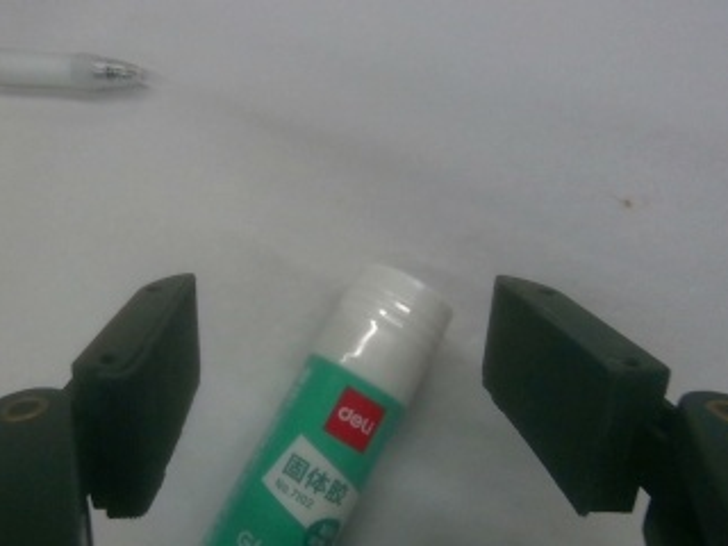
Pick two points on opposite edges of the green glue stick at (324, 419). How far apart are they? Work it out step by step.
Real size ≈ 2.2 cm
Endpoints: (286, 399), (380, 450)
Size in the image = √((380 - 286)² + (450 - 399)²) = 107 px
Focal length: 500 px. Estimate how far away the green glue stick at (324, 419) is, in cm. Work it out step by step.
Depth = focal length · real size / size in the image = 500 · 2.2 / 107 = 10.3 cm
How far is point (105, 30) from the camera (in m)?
0.18
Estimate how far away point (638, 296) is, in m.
0.13
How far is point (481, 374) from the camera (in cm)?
12.7
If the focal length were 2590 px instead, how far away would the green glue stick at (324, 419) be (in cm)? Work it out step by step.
Depth = focal length · real size / size in the image = 2590 · 2.2 / 107 = 53.3 cm
